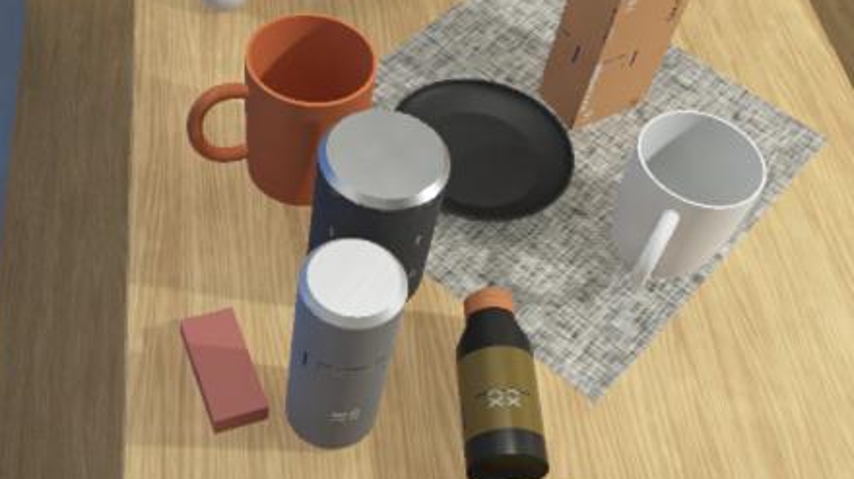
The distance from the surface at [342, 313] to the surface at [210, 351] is 0.14 meters.
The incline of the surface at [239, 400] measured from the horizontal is 0°.
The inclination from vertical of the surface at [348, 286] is 90°.
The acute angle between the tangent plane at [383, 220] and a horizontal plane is 90°.
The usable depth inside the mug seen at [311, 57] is 0.09 meters.
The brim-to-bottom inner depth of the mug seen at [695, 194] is 0.08 meters.
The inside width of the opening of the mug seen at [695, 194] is 0.08 meters.
